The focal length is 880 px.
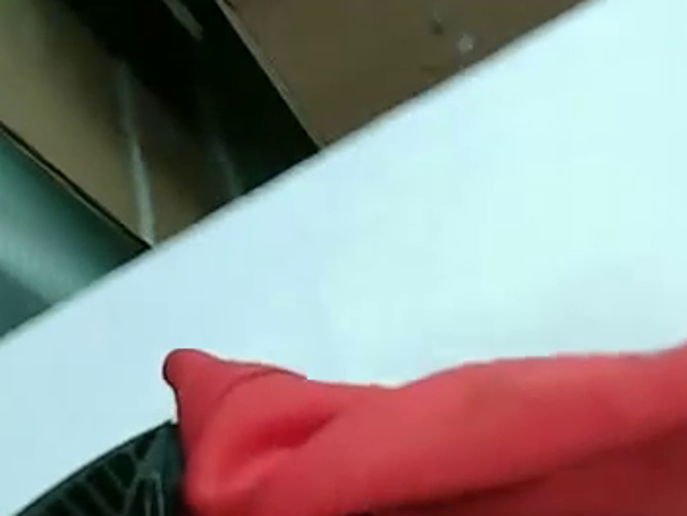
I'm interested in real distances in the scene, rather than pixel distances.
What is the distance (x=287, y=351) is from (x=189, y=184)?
1.392 meters

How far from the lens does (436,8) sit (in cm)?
141.8

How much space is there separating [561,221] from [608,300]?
5.8 centimetres

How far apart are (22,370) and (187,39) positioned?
1581 millimetres

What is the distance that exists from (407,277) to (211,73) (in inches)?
65.62

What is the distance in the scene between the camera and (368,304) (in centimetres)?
51.3

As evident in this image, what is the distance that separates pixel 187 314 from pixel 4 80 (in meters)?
0.945

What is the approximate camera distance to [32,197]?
132.2cm

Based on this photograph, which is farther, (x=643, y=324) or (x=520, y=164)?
(x=520, y=164)

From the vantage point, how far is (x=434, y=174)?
0.549m

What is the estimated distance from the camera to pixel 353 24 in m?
1.423

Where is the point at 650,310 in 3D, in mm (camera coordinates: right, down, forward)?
(146, 26, 439)

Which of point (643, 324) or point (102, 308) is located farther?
point (102, 308)

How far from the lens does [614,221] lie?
1.563ft

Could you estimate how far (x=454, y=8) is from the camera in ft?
4.655

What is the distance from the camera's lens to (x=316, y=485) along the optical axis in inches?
4.34

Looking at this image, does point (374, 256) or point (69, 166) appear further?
point (69, 166)

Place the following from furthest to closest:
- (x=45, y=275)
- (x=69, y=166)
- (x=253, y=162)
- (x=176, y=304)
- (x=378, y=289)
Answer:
(x=253, y=162) → (x=69, y=166) → (x=45, y=275) → (x=176, y=304) → (x=378, y=289)

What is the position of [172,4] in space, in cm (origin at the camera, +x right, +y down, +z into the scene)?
(-38.1, -56.1, 196.8)

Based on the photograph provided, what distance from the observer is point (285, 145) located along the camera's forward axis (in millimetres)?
1829

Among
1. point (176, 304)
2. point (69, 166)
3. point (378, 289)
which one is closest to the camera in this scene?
point (378, 289)

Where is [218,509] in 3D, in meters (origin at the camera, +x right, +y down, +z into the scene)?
(-0.016, 0.033, 0.113)

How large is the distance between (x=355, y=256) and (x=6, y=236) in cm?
82.4
